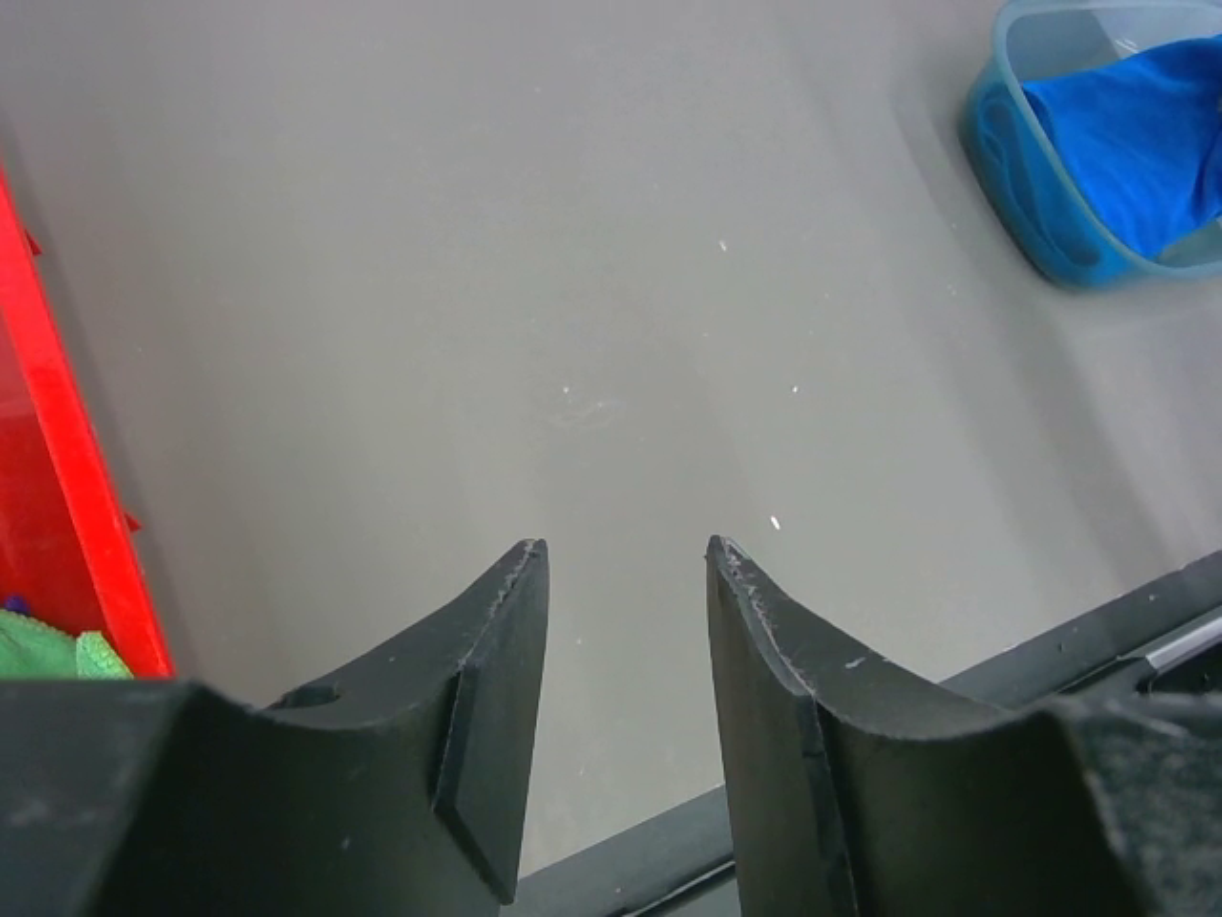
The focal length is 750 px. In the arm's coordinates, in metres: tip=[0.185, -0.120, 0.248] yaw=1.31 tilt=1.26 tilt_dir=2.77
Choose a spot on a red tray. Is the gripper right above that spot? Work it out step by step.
Red tray: at (58, 461)
Spot straight below the gripper: (480, 670)
Offset right in the image ~ -0.163 m
Offset up in the image ~ 0.058 m
Image right, in the arm's axes = (cos(yaw), sin(yaw)) = (cos(1.31), sin(1.31)) = (0.258, 0.966)
Image up, in the arm's axes = (-sin(yaw), cos(yaw)) = (-0.966, 0.258)
Move = offset right * image right + offset up * image up = -0.163 * (0.258, 0.966) + 0.058 * (-0.966, 0.258) = (-0.098, -0.142) m
New position = tip + move = (0.185, -0.120) + (-0.098, -0.142) = (0.087, -0.262) m
Distance to move = sqrt((-0.098)**2 + (-0.142)**2) = 0.173 m
Lined up (within 0.02 m)? 0.173 >= 0.02, so no
